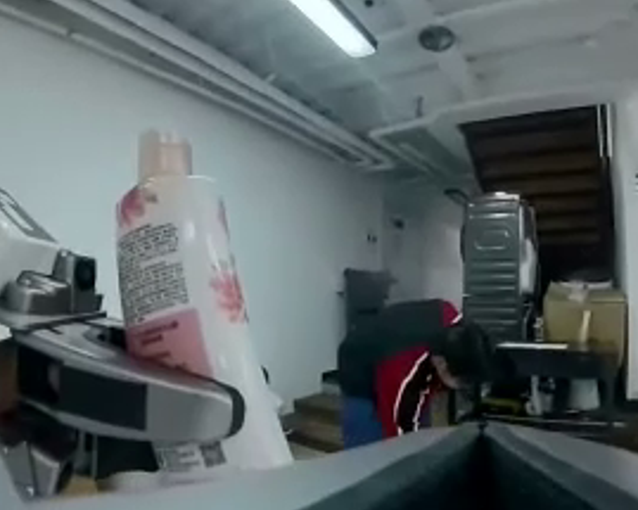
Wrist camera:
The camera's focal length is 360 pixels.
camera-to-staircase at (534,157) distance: 3.08 m.
